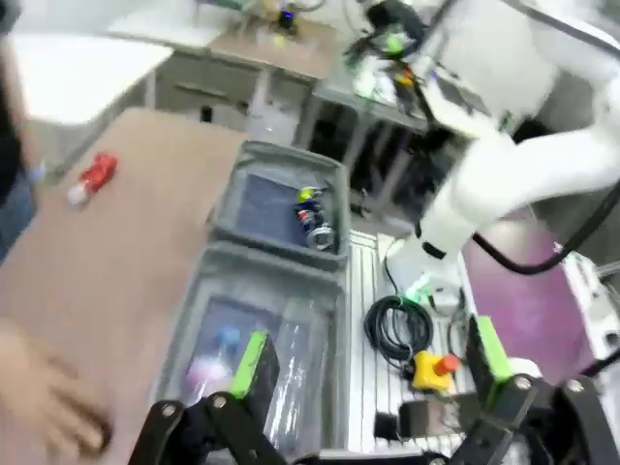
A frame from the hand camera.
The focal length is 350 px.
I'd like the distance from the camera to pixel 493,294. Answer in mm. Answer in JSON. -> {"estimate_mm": 826}
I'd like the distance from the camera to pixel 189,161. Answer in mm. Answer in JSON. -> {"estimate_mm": 717}
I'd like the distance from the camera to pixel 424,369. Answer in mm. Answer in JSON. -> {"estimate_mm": 653}
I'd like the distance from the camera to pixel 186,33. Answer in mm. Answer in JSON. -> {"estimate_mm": 1447}
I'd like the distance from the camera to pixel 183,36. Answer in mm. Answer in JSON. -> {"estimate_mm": 1415}
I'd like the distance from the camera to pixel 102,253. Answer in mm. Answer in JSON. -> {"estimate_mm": 508}
